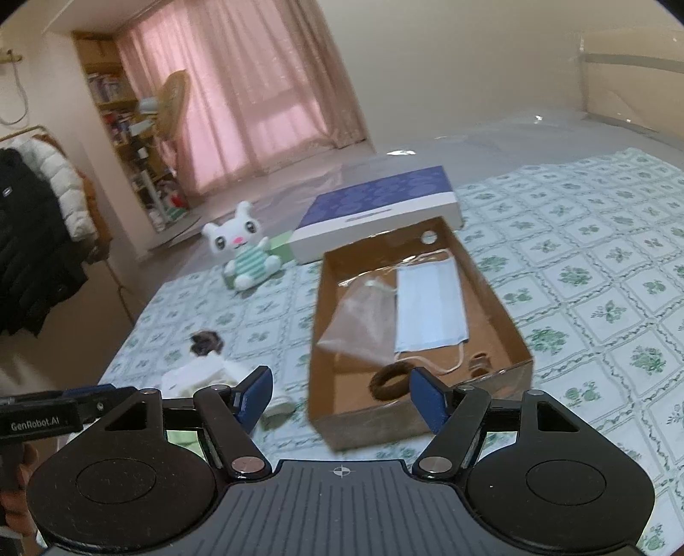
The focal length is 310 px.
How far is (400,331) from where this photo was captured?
421mm

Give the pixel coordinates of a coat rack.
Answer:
(30, 131)

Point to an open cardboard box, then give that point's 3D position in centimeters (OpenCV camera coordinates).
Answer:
(505, 319), at (17.2, 2.5, 30.5)

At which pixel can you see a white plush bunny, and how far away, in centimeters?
[246, 252], 66.0 centimeters

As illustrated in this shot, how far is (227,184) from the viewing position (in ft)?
7.063

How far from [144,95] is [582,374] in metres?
2.754

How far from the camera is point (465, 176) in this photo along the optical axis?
784mm

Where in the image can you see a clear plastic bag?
[364, 321]

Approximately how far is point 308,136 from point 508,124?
1.318 meters

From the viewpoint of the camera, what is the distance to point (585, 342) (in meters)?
0.285

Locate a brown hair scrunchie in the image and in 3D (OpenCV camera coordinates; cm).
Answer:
[391, 381], at (6.0, 10.0, 36.1)

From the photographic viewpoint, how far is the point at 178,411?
83mm

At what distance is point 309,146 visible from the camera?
2.022 m

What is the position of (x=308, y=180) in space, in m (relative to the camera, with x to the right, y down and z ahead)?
(-0.141, -0.505, 1.343)

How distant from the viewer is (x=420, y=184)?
674mm

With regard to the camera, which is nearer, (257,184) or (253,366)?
(253,366)

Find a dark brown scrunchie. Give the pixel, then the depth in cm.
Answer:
[207, 342], 51.5 cm

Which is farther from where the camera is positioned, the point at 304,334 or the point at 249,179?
the point at 249,179

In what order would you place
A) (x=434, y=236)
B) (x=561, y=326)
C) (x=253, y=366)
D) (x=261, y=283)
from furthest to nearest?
(x=261, y=283)
(x=434, y=236)
(x=253, y=366)
(x=561, y=326)

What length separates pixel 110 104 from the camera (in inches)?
58.69

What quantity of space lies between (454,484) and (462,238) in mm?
550

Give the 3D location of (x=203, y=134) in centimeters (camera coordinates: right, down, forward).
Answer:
(-98.3, -115.9, 194.5)

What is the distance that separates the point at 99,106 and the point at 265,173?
4.361ft
